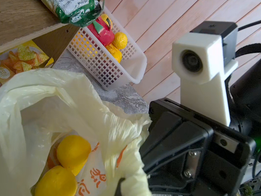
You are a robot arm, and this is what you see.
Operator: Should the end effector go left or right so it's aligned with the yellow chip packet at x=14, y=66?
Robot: Left
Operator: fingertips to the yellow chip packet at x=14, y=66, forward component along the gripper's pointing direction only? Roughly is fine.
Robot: 21 centimeters
